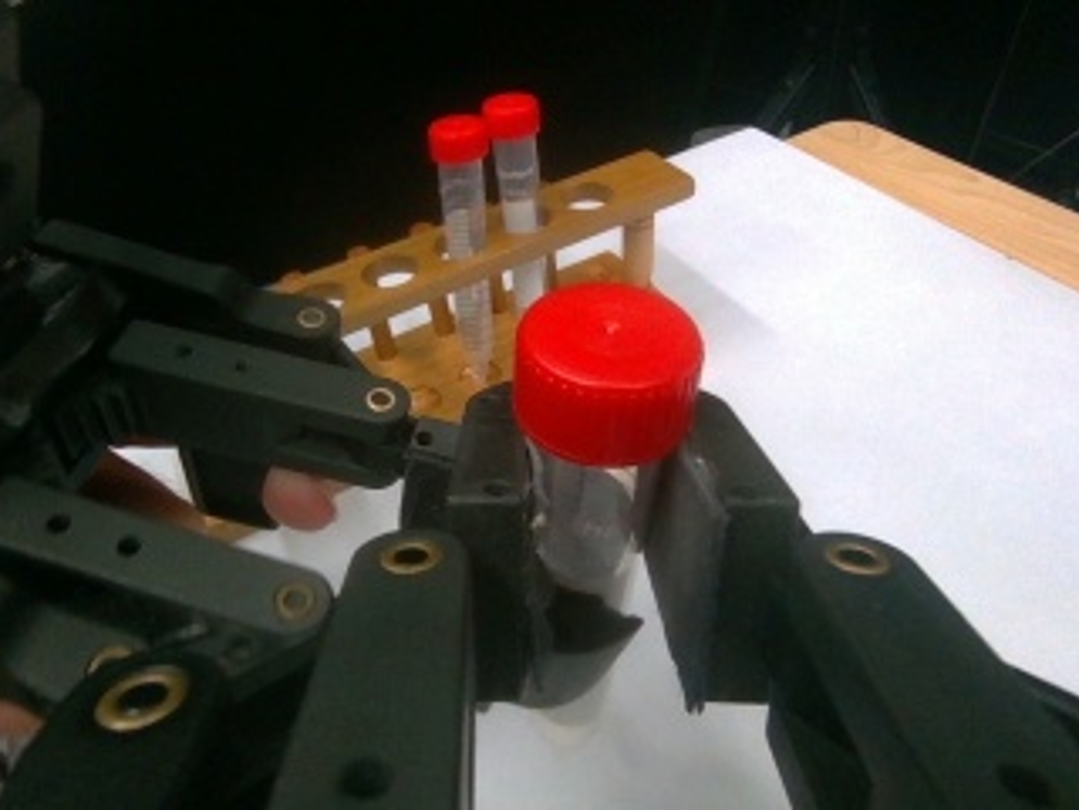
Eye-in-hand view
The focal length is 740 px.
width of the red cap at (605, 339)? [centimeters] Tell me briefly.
1.8 centimeters wide.
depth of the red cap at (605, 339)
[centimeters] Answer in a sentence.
The red cap at (605, 339) sits about 7.0 centimeters away.
